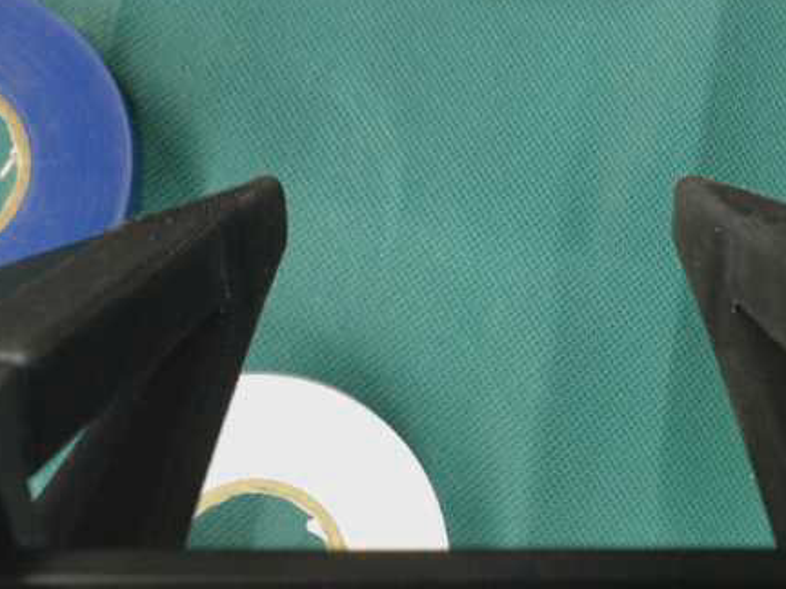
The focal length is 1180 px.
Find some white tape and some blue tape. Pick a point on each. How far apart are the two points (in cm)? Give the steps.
White tape: pixel (355, 464), depth ≈ 22.9 cm
Blue tape: pixel (62, 117), depth ≈ 23.1 cm
Difference in the image plane ≈ 8.9 cm
Depth difference = 23.1 − 22.9 = 0.2 cm
Straight-line distance = √(difference in the image plane² + depth difference²) = √(8.9² + 0.2²) = 8.9 cm
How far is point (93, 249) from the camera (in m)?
0.118
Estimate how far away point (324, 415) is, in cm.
23.0
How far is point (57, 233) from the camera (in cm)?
22.7
